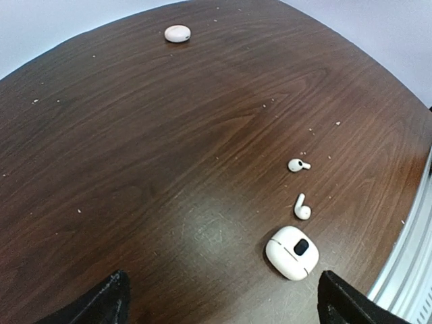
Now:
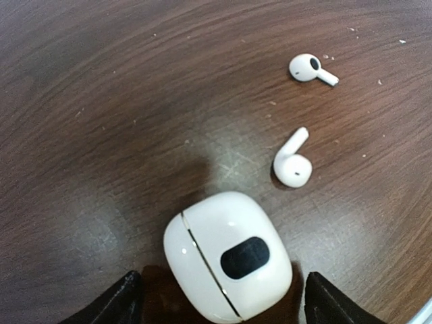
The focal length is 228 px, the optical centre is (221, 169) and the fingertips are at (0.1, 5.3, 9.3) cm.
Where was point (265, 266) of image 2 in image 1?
[308, 249]
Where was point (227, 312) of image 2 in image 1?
[301, 270]
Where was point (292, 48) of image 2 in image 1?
[285, 154]
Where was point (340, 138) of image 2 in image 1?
[317, 192]
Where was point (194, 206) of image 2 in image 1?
[275, 234]
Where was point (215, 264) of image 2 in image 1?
[292, 251]
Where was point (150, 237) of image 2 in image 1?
[257, 256]
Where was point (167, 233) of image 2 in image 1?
[267, 249]
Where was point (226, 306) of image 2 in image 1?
[300, 267]
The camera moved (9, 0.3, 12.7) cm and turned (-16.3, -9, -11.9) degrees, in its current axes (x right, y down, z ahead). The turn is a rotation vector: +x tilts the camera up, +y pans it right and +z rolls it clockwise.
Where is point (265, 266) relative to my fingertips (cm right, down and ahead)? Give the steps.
Same point in image 1: (308, 249)
Lens distortion: too large to triangulate
Depth ≈ 7.8 cm
Right of the camera ≈ 1.6 cm
Down from the camera ≈ 3.6 cm
From the fingertips = (right, down, depth) - fingertips = (1.6, 3.6, 7.8) - (0.1, 5.3, 9.3) = (1.5, -1.7, -1.5) cm
If I closed now, would that point be between the fingertips? no
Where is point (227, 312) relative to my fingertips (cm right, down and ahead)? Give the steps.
Same point in image 1: (301, 270)
Lens distortion: too large to triangulate
Depth ≈ 7.6 cm
Right of the camera ≈ 0.2 cm
Down from the camera ≈ 5.6 cm
From the fingertips = (right, down, depth) - fingertips = (0.2, 5.6, 7.6) - (0.1, 5.3, 9.3) = (0.1, 0.3, -1.7) cm
If I closed now, would that point be between the fingertips? yes
